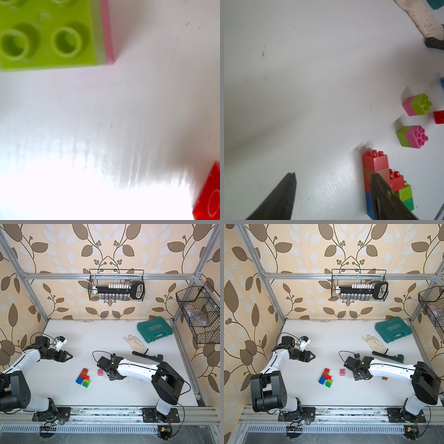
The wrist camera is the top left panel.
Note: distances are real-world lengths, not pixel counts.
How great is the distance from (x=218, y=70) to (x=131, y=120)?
53 millimetres

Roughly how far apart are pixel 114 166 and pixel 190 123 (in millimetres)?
46

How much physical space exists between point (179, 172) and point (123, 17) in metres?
0.083

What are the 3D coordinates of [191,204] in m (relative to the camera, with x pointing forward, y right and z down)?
(0.139, 0.046, 0.051)

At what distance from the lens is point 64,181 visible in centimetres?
14.5

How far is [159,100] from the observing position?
13.2 centimetres

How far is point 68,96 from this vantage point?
0.138m

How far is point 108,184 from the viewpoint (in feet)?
0.467

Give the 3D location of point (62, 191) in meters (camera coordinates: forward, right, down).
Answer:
(0.146, -0.022, 0.040)

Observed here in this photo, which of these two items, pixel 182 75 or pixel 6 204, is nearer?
pixel 182 75

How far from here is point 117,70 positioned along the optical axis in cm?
13.3

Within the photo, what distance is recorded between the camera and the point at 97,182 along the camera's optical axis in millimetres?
143

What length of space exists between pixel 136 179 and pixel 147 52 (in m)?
0.064

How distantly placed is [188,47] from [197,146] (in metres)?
0.051

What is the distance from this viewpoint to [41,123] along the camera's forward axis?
5.56 inches

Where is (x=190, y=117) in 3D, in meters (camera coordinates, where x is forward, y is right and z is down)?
(0.132, 0.044, 0.004)

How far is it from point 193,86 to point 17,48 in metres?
0.079

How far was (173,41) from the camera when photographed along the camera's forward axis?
0.127 meters

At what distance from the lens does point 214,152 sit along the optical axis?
0.133 m
